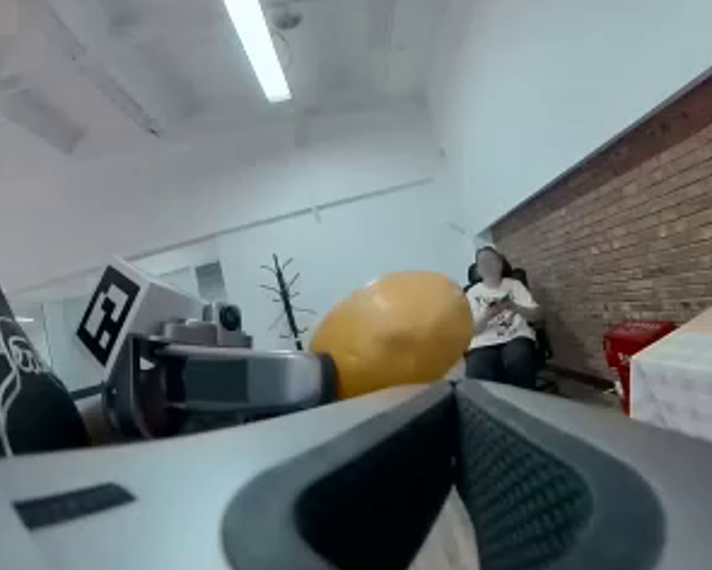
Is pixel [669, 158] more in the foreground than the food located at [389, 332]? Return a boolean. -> False
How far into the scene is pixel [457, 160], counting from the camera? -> 339 centimeters.
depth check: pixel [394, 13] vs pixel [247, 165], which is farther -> Pixel [247, 165].
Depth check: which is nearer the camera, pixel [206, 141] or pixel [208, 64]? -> Pixel [208, 64].
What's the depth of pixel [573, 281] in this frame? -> 221 centimeters.
